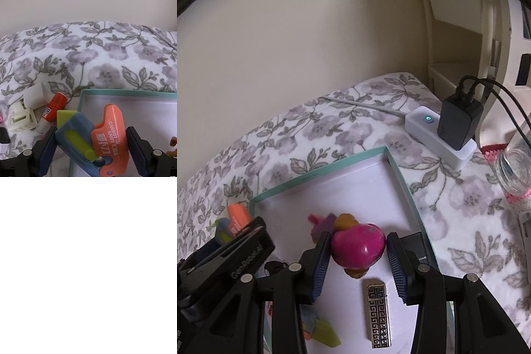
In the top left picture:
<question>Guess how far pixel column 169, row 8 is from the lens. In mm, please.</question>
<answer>263 mm</answer>
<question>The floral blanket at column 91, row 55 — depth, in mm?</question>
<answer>269 mm</answer>
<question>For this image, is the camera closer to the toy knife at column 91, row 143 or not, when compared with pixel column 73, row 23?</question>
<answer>yes</answer>
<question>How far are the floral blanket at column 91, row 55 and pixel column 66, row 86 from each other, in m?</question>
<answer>0.091 m</answer>
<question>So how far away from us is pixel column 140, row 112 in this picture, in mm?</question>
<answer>190 mm</answer>
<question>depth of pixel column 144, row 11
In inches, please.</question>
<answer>11.7 in</answer>
